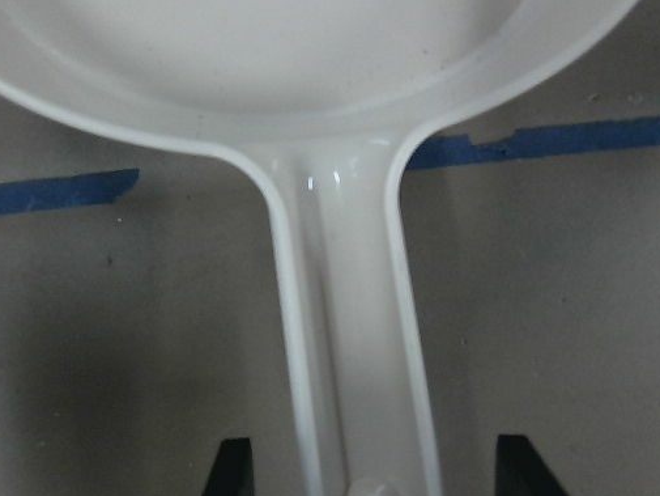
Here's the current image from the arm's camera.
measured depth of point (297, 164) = 14.3 cm
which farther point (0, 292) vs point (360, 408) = Point (0, 292)
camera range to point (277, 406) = 20.7 cm
